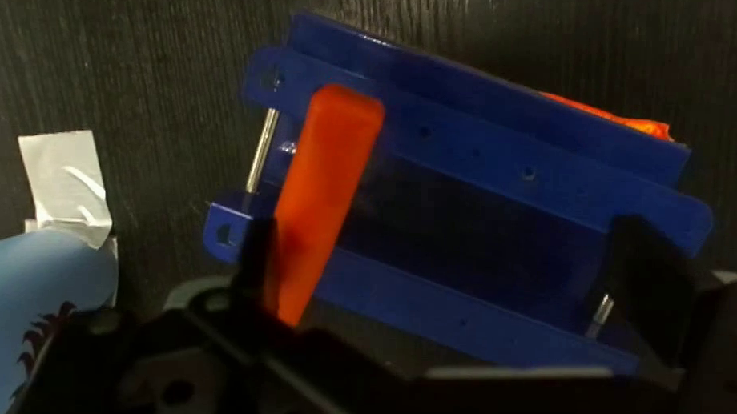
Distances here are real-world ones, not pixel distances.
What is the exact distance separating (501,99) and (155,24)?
7.58 inches

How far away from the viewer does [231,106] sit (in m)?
0.322

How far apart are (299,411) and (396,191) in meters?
0.232

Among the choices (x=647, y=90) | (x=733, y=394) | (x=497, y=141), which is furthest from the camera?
(x=647, y=90)

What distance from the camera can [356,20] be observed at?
0.992ft

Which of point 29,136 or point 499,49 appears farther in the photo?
point 29,136

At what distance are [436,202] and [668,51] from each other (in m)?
0.133

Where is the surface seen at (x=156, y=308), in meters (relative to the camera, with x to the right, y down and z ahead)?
(-0.134, 0.064, 0.365)

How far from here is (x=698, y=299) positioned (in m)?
0.124

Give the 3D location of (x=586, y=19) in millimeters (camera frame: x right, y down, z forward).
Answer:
(105, -91, 290)

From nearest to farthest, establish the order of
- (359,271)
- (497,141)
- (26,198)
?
1. (497,141)
2. (359,271)
3. (26,198)

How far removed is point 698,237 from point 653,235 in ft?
0.352

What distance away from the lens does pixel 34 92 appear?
33.4 centimetres

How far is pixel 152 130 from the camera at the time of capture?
1.089 ft

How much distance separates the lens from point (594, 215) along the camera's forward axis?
0.239 metres

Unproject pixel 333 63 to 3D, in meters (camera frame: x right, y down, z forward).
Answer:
(-0.014, -0.059, 0.242)

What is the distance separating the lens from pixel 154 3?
1.019ft

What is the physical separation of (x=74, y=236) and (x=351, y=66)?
0.205m

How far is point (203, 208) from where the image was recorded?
1.122ft

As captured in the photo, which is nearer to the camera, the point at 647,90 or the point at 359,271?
the point at 359,271

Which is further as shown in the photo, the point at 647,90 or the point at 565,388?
the point at 647,90

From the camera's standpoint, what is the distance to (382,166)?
1.036ft

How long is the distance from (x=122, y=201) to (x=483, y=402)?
0.310 metres
